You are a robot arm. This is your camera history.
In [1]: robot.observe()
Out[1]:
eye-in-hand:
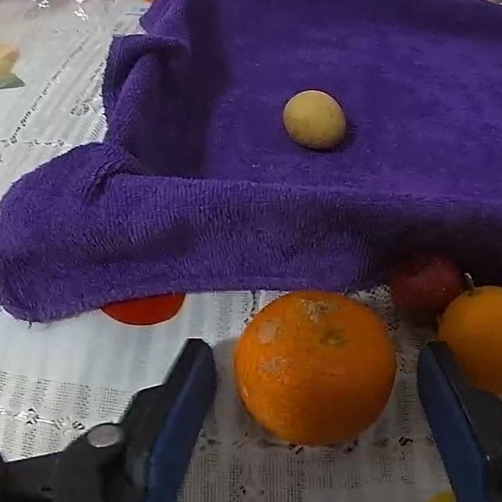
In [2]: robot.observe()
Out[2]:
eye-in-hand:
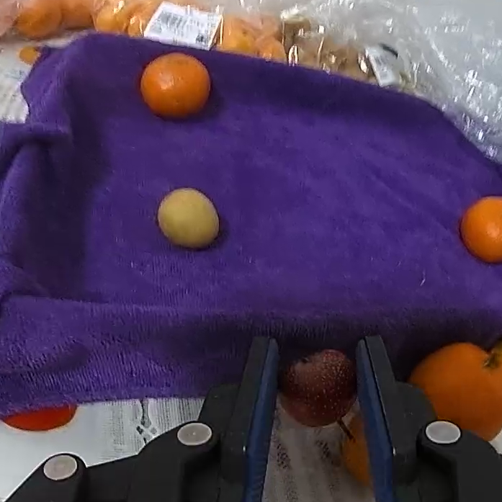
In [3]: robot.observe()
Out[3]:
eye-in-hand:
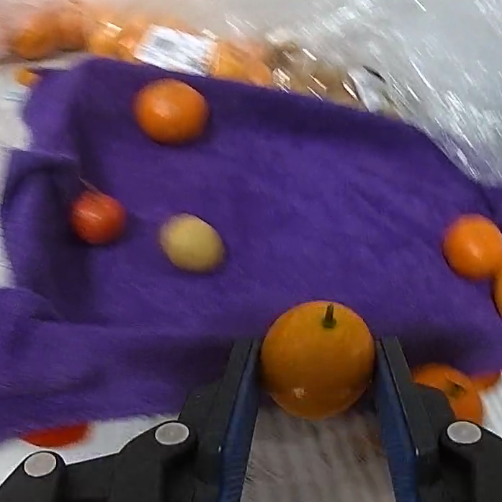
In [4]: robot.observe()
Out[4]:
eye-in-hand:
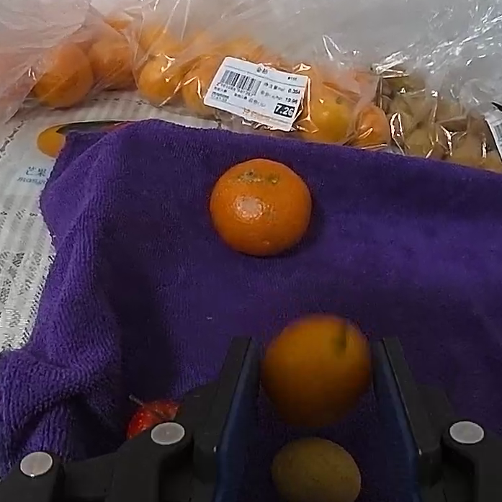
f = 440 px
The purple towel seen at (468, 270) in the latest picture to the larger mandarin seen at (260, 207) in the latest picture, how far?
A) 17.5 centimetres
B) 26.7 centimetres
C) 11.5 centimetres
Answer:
C
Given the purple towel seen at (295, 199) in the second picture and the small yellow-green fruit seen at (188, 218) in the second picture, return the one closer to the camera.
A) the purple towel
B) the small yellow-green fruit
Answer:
B
